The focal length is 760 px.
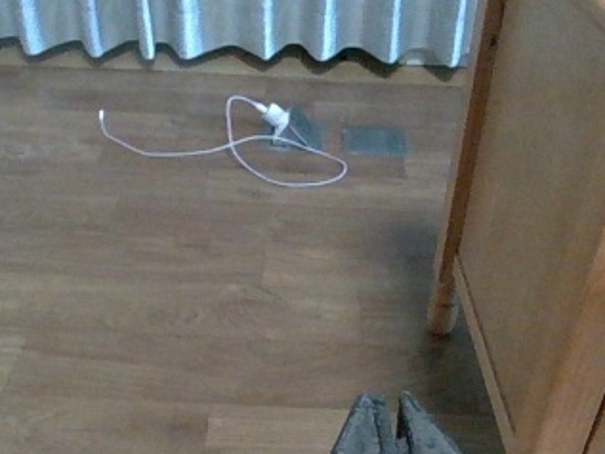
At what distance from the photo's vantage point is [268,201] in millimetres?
1240

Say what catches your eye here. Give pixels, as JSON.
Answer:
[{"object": "white cable", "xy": [233, 142]}]

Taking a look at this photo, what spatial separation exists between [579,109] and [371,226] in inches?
27.84

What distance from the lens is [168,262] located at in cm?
107.3

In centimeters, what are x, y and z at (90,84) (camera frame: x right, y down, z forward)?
(-44.7, -29.8, 162.5)

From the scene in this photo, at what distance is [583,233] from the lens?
0.462 metres

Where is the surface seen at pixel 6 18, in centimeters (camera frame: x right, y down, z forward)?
(-63.3, -44.6, 165.2)

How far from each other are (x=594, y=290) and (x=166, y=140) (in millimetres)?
1060

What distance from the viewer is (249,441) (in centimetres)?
79.7

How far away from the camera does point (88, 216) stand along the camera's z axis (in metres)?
1.166

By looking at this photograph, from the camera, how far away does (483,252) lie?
750mm

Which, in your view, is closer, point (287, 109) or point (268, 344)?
point (268, 344)

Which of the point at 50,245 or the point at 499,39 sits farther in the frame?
the point at 50,245

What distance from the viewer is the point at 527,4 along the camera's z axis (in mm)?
621

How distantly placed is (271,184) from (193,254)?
9.77 inches

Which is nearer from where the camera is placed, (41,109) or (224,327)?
(224,327)

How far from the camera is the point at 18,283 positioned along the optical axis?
3.317 ft

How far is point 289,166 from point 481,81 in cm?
63.0
